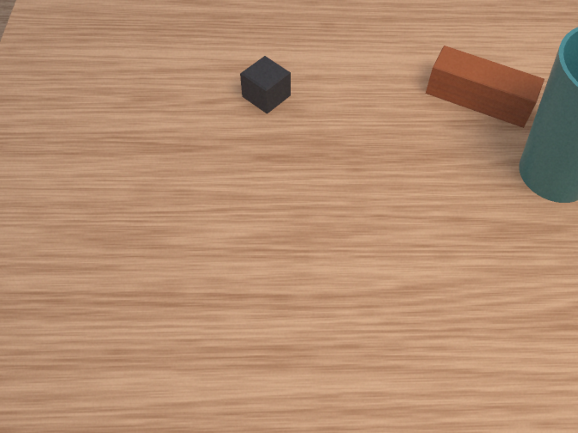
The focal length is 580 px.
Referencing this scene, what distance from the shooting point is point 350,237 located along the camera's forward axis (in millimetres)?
418

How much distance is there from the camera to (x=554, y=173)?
410 mm

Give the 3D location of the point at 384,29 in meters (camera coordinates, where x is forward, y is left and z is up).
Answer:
(0.541, -0.090, 0.175)

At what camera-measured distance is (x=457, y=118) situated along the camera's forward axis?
1.580 ft

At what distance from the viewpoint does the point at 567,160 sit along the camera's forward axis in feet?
1.286

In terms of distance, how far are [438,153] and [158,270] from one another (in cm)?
23.2

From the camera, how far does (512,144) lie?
1.530ft

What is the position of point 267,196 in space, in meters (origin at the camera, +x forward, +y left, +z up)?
(0.438, 0.016, 0.015)

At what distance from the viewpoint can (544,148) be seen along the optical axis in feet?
1.318

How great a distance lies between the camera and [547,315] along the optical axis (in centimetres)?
38.5

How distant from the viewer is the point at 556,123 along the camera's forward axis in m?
0.379

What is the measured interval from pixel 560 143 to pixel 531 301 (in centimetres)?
11.0

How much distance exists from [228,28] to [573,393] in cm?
41.0

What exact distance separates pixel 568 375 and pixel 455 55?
0.265 m

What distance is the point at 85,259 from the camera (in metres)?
0.408

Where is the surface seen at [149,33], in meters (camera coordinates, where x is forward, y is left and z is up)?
(0.535, 0.126, 0.166)
